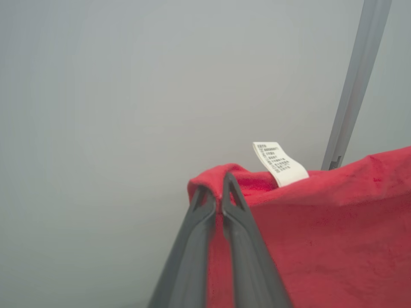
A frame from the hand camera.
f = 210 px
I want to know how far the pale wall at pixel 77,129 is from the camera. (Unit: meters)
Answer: 0.332
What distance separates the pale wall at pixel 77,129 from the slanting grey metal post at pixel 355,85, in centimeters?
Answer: 52.3
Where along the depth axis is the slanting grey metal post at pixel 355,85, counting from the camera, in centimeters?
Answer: 41.3
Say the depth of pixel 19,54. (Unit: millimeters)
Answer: 271
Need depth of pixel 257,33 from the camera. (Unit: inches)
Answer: 12.8
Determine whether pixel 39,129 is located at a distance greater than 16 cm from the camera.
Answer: yep
